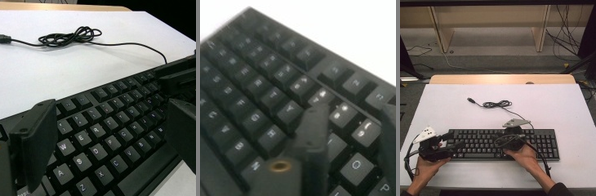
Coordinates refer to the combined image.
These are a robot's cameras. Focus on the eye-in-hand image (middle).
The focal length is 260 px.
Question: I need the actual distance from the keys at x=354, y=118 to point x=339, y=27, not the on-screen one.
[1] 5.6 cm
[2] 11.7 cm
Answer: [2]

Question: I'd like the distance from the camera to point x=339, y=27.
[1] 39.2 cm
[2] 23.2 cm
[3] 13.7 cm
[4] 66.4 cm
Answer: [2]

Question: Of the keys at x=354, y=118 and point x=325, y=33, is the latter farther from the camera?
[1] No
[2] Yes
Answer: [2]

Question: Seen from the camera, which is farther off, point x=376, y=28 or point x=225, y=184?
[1] point x=225, y=184
[2] point x=376, y=28
Answer: [2]

Question: point x=221, y=102 or point x=308, y=153 nearer to camera
[1] point x=308, y=153
[2] point x=221, y=102
Answer: [1]

Question: Find the distance between point x=322, y=94 and the camera.
[1] 16.0 cm
[2] 5.0 cm
[3] 9.0 cm
Answer: [1]

Question: What distance separates point x=376, y=28 from point x=322, y=94?
[1] 9.5 cm
[2] 4.7 cm
Answer: [1]

Question: What's the 3D distance point x=308, y=153 to point x=325, y=33?
[1] 38.4 cm
[2] 8.5 cm
[3] 18.0 cm
Answer: [3]

